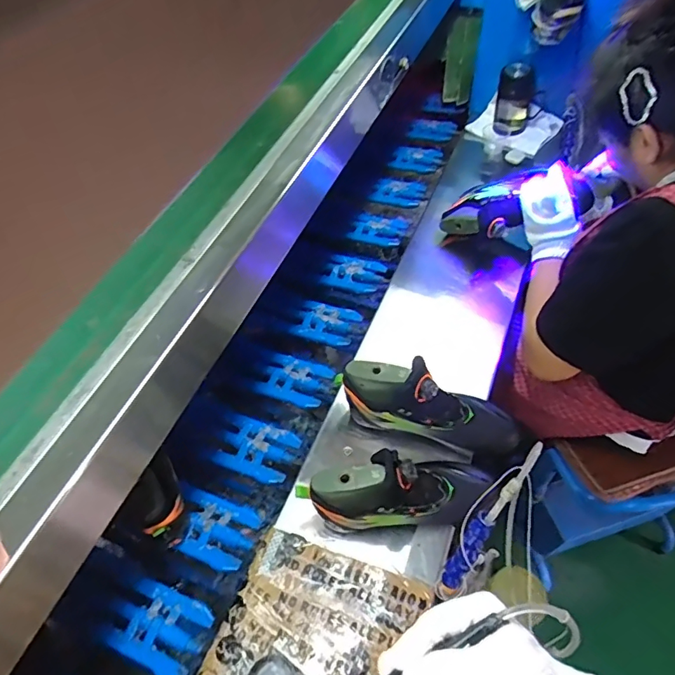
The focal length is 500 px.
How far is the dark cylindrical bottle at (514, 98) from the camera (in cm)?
125.4
